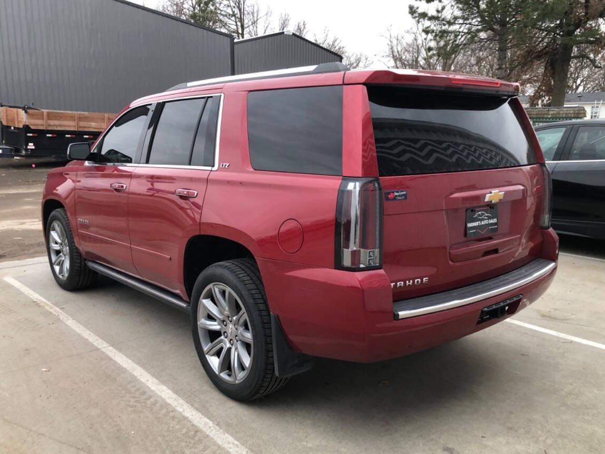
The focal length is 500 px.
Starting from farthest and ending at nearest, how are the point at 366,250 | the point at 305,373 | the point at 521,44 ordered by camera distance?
the point at 521,44 → the point at 305,373 → the point at 366,250

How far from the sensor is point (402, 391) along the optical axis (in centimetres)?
329

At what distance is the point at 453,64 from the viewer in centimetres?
2830

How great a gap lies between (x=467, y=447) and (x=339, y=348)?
905mm

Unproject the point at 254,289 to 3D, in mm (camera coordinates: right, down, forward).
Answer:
(-276, 361, 2875)

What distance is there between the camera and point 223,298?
3132 mm

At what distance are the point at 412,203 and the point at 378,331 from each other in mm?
665

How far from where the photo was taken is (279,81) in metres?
2.97

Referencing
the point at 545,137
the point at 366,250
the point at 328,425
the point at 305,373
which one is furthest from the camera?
the point at 545,137

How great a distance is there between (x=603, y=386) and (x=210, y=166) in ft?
9.82

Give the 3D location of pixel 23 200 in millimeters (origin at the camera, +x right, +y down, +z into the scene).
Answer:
(-6694, -627, 11885)

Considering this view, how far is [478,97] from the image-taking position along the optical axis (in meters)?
3.12

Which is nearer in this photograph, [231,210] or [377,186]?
[377,186]

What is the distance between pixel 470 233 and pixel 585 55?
86.5 feet

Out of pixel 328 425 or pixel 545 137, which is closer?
pixel 328 425

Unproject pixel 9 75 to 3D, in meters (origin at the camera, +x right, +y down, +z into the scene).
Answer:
(-11.68, -6.03, 19.84)

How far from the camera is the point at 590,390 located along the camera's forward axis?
10.9ft

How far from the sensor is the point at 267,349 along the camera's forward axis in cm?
280

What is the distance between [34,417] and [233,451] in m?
1.25

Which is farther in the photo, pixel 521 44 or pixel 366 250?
pixel 521 44

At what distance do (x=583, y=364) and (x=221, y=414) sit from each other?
2641 millimetres

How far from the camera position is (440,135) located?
2.83 m

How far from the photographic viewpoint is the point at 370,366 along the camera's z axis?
3660 millimetres
